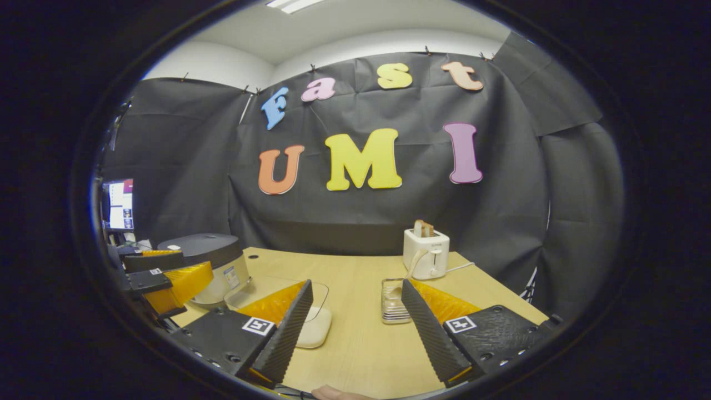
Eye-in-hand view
1. Which one is less deep in the scene, the surface at (357,81) or the surface at (319,315)?
the surface at (319,315)
2. Answer this for the image: the surface at (292,244) closer to the camera than the surface at (369,184)? Answer yes or no.
no
3. Between the surface at (326,254) and the surface at (434,169), which is at greater depth?
the surface at (326,254)
4. In this picture, how far from the camera is the surface at (359,178)? A rough figure will do. Say it as you would aloud.
thirty-two inches
5. Compute the norm of the vector from the surface at (357,81) to the surface at (292,244). A rough figure will do. Say it as you would aloud.
forty-four inches
